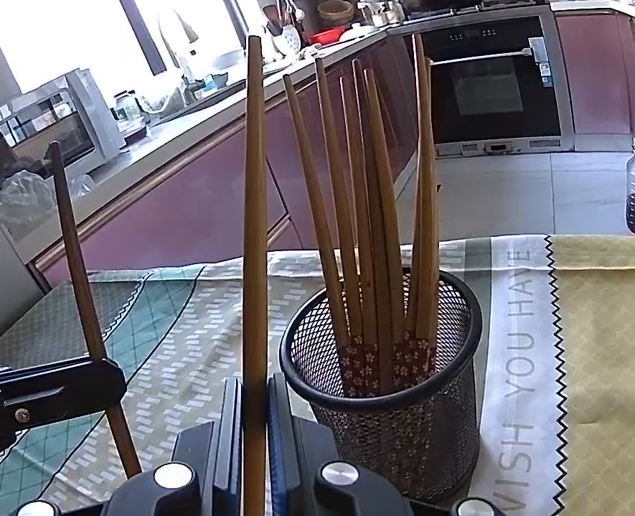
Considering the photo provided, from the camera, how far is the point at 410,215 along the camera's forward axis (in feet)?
6.50

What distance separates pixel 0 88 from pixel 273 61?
4.865ft

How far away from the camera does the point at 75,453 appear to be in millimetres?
292

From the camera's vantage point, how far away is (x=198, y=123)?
1010mm

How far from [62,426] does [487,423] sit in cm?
34.4

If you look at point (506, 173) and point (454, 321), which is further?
point (506, 173)

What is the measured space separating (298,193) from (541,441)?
122.4 cm

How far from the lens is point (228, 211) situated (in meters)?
1.10

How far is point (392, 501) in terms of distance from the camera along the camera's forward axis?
0.07 meters

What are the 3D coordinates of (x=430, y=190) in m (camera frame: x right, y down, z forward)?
(0.051, -0.030, 0.190)

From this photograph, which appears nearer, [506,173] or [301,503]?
[301,503]

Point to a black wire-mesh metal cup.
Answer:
(389,417)

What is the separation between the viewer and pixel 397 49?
2.15 meters

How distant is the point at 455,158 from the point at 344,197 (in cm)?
236.9

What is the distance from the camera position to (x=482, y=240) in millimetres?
354

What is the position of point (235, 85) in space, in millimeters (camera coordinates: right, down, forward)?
(-327, -738, 1747)

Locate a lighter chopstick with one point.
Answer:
[253, 232]

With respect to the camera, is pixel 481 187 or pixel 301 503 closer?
pixel 301 503

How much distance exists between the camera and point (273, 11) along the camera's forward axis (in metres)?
2.13
